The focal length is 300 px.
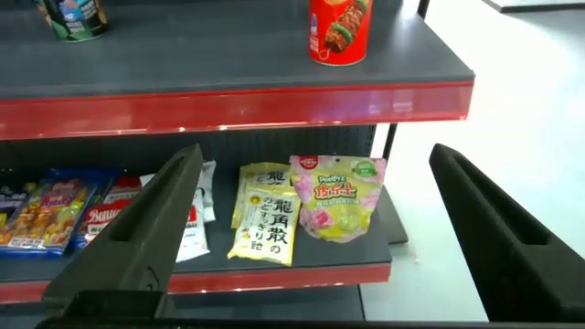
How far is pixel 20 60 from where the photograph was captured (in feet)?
1.155

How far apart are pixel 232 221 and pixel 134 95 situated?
433 mm

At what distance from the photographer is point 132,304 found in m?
0.061

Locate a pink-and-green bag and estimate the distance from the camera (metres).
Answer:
[338,197], 0.583 metres

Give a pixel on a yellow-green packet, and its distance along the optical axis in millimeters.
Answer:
[270,219], 661 millimeters

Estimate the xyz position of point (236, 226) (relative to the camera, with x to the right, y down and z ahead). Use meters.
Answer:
(-0.126, 0.139, 0.671)

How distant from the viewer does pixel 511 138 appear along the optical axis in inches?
65.71

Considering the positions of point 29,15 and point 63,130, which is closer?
point 63,130

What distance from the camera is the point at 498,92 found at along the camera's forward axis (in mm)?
1948

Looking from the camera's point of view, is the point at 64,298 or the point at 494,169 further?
the point at 494,169

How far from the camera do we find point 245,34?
398 mm

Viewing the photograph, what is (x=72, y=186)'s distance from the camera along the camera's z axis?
72.5 cm

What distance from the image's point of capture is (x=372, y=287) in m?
1.090

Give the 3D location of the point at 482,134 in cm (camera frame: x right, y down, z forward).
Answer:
(106.3, -16.5, 168.5)

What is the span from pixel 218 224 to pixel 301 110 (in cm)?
45.9

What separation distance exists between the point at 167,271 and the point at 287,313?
0.948 meters

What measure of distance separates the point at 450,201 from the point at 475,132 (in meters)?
1.872

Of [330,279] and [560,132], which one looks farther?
[560,132]

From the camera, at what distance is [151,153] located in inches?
30.07
